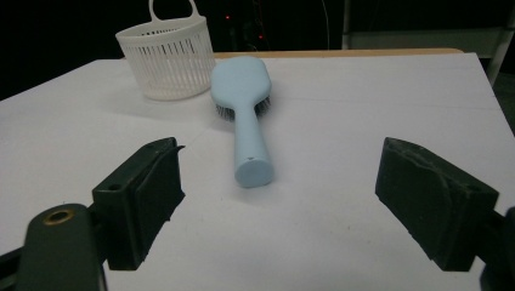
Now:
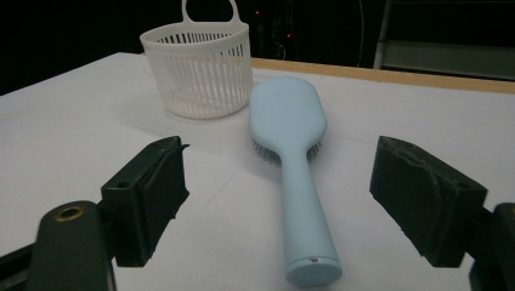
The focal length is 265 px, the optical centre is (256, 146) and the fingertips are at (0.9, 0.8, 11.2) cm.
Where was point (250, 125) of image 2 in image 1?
[212, 93]
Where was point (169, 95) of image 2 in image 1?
[147, 86]
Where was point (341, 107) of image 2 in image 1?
[290, 78]
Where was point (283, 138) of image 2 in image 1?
[235, 97]
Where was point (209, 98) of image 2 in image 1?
[180, 84]
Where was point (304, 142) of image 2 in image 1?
[252, 98]
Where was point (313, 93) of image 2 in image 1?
[261, 65]
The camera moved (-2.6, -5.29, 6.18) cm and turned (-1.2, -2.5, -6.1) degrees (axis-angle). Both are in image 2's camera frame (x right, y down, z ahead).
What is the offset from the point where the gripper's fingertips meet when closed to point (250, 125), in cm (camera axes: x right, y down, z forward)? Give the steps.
Same point in image 1: (212, 93)
Lens distortion: small
Corrected for the turn = (212, 93) rotated by (1.2, 2.5, 6.1) degrees = (230, 84)
Parallax in y = 84 - 125 = -41 px
Pixels from centre = 84 - 146 = -62 px
Depth = (focal length × move down - pixels from centre × move ahead) / parallax = (265 × (-5.29) - (-62) × 6.18) / (-41) = (-1401.85 - (-383.16)) / (-41) = -1018.69 / (-41) = 24.8 cm
Right of the camera = (x - centre x) × depth / focal length = (250 - 256) × 24.8 / 265 = -0.6 cm
Down from the camera = (y - centre y) × depth / focal length = (125 - 146) × 24.8 / 265 = -2.0 cm
From the fingertips = (right, down, depth) - fingertips = (-0.6, -2.0, 24.8) - (0.9, 0.8, 11.2) = (-1.5, -2.8, 13.6) cm
Between the fingers? no
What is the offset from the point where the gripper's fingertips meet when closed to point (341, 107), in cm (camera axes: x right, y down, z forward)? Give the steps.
Same point in image 1: (290, 78)
Lens distortion: small
Corrected for the turn = (290, 78) rotated by (1.2, 2.5, 6.1) degrees = (309, 76)
Parallax in x = 309 - 341 = -32 px
Pixels from centre = 309 - 256 = 53 px
Depth = (focal length × move right - pixels from centre × move ahead) / parallax = (265 × (-2.6) - 53 × 6.18) / (-32) = (-689 - 327.54) / (-32) = -1016.54 / (-32) = 31.8 cm
Right of the camera ≈ 10.4 cm
Down from the camera ≈ -4.7 cm
From the fingertips = (right, down, depth) - fingertips = (10.4, -4.7, 31.8) - (0.9, 0.8, 11.2) = (9.5, -5.5, 20.6) cm
Between the fingers? no
